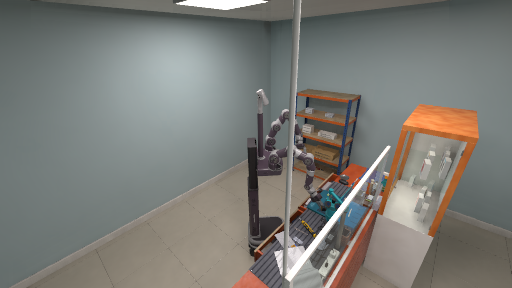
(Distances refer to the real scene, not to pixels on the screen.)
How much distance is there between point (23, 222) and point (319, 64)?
4.144 m

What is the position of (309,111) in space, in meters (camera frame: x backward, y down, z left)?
(-3.563, -0.547, -0.901)

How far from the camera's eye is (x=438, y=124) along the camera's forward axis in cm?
159.9

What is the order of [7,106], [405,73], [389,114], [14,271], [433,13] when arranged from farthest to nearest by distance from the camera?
[389,114], [405,73], [433,13], [14,271], [7,106]

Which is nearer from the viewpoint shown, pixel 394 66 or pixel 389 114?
pixel 394 66

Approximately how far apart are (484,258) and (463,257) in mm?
218

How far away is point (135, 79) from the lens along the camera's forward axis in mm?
2446

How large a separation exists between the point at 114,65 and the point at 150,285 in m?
2.341

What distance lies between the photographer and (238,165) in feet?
13.719

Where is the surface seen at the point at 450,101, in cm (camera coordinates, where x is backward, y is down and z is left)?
(-254.3, -51.1, -233.8)

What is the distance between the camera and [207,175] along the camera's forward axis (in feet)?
12.026

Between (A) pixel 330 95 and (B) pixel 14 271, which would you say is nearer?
(B) pixel 14 271

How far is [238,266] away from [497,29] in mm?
3640

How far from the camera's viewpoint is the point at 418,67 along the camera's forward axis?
2639mm

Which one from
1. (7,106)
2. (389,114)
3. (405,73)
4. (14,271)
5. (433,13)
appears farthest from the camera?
(389,114)

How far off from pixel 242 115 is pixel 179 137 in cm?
127.8

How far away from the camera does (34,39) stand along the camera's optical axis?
70.82 inches

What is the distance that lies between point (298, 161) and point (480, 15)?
3.010 meters

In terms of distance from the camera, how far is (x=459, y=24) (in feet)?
7.515

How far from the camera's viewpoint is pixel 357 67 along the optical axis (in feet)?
10.180

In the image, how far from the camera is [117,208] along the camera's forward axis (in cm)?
268.6

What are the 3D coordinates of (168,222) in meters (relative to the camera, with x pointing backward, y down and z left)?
(-2.968, 1.101, 1.228)

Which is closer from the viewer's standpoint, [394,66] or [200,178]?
[394,66]
